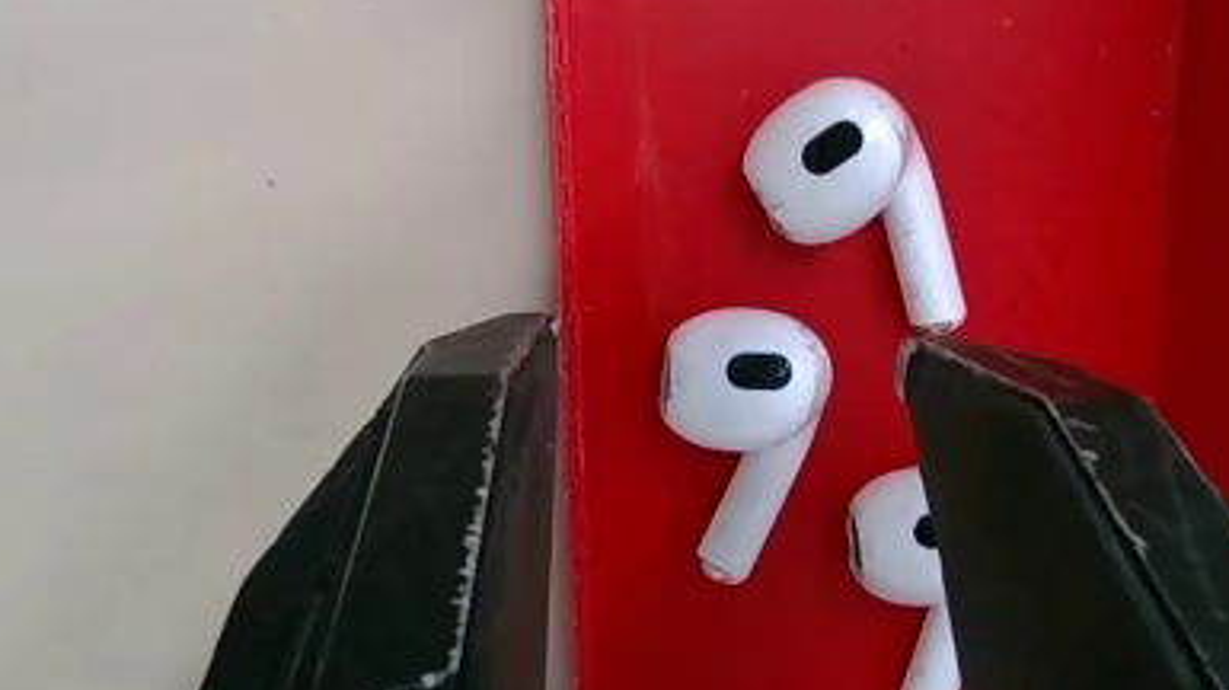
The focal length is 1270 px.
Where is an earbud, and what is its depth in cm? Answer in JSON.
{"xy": [834, 158], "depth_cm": 12.8}
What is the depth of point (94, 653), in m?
0.135
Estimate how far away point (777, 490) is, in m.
0.136
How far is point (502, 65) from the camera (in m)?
0.131
